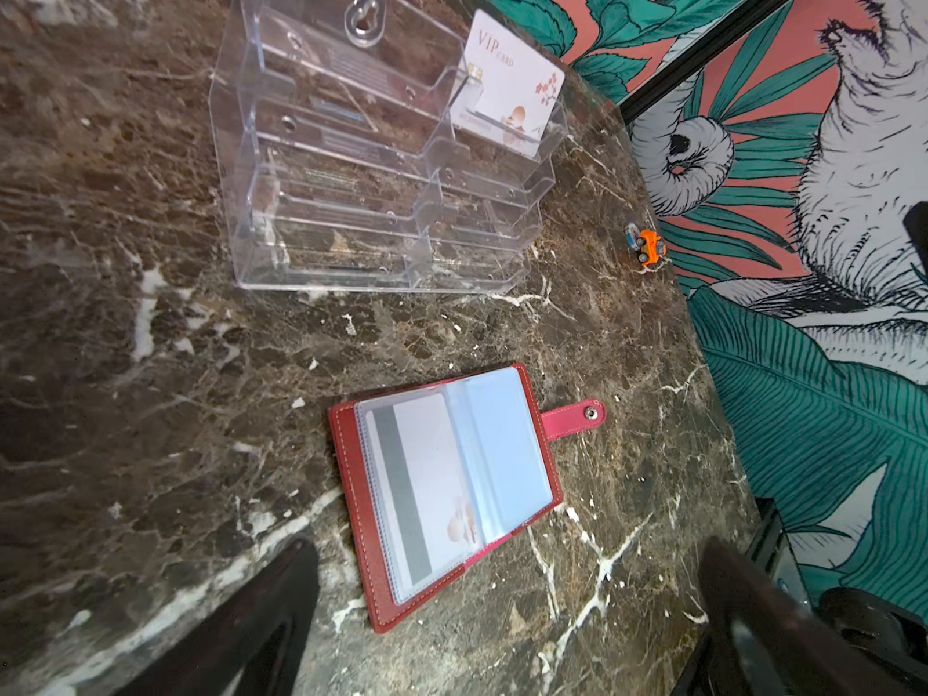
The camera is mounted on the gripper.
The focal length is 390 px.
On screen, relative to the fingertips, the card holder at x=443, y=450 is higher.
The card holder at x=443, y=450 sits 5.7 inches from the gripper's fingertips.
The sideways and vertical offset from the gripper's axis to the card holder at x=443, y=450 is 1.5 inches to the left and 3.0 inches down.
